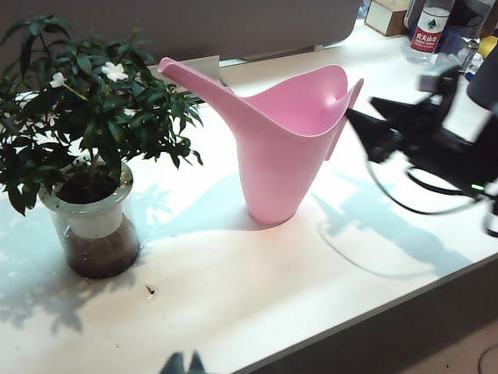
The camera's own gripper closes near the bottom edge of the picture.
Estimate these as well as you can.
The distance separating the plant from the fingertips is 30.6 cm.
